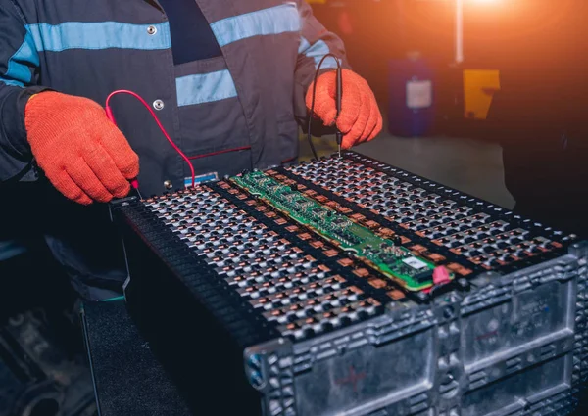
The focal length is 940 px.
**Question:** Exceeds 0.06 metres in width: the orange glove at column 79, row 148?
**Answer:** Yep.

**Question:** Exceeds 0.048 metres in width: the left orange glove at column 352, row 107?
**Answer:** Yep.

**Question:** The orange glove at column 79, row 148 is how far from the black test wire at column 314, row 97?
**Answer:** About 0.41 metres.

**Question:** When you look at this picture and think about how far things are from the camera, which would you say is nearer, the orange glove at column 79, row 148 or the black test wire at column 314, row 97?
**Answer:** The orange glove.

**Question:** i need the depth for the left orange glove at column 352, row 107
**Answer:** About 1.47 metres.

